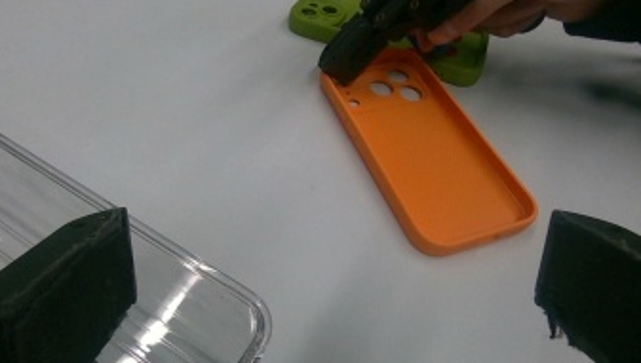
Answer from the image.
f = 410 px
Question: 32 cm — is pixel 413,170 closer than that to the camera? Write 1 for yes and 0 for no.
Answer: 1

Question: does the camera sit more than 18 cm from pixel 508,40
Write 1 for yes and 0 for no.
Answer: 1

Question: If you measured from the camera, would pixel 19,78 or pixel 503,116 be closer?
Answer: pixel 19,78

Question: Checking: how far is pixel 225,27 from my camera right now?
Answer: Looks like 31 cm.

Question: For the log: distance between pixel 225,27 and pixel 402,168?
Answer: About 18 cm.

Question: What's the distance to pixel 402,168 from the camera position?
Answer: It's roughly 24 cm from the lens.

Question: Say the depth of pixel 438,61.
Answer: Looks like 30 cm.

